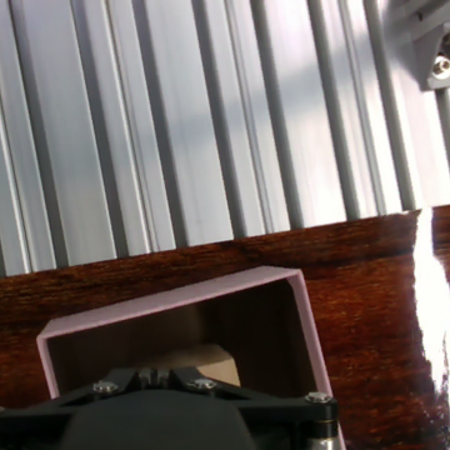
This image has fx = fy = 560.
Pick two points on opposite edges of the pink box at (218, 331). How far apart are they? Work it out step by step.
Actual size ≈ 14.9 cm
Opposite edges: (43, 331), (315, 331)
Apparent size = 315 - 43 = 272 px
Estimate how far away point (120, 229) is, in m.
0.376
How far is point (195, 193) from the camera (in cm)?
38.2
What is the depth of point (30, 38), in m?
0.375
